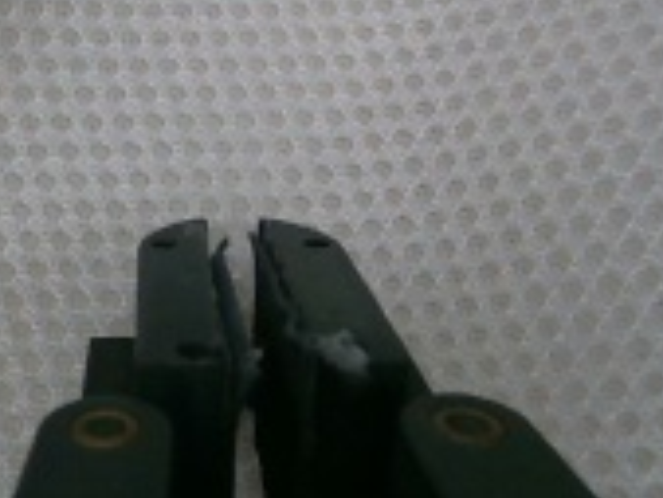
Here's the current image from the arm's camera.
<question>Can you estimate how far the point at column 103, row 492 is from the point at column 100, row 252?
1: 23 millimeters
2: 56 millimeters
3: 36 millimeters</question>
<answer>2</answer>
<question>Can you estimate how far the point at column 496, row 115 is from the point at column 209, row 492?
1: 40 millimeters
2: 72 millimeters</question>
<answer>2</answer>
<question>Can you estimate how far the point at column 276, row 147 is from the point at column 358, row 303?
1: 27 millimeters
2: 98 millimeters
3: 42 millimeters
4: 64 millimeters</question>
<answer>3</answer>
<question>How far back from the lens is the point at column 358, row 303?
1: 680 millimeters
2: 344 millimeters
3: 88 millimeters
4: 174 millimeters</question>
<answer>3</answer>
